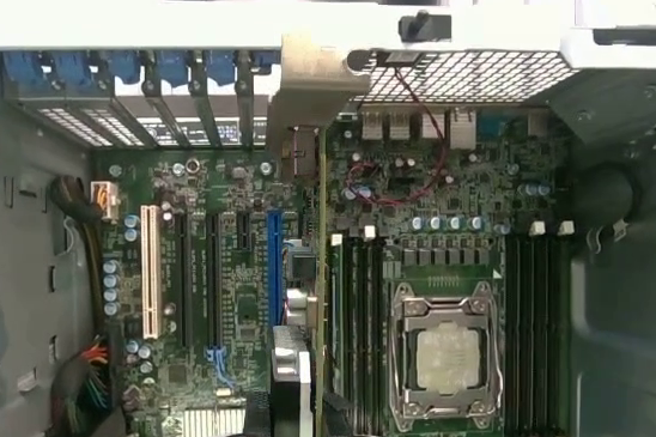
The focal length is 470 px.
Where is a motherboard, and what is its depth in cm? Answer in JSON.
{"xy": [447, 254], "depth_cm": 32.0}
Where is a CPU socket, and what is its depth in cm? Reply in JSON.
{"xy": [444, 370], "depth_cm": 31.8}
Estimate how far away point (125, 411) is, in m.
0.32
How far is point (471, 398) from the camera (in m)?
0.32
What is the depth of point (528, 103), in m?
0.28
